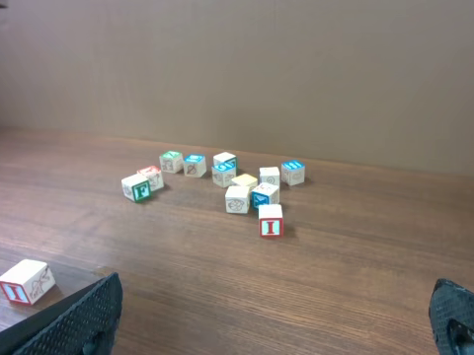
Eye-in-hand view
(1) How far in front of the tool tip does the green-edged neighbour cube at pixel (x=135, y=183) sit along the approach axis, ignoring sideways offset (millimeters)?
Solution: 366 millimeters
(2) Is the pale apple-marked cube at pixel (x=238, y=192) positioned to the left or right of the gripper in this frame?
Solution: left
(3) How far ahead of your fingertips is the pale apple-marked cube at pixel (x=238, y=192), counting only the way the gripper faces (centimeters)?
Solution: 33.4 centimeters
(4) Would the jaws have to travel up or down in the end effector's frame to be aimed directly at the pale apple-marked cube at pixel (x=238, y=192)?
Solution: down
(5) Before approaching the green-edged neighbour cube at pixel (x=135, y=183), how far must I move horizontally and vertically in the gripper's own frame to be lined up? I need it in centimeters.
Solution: left by 21.7 centimeters and down by 14.2 centimeters
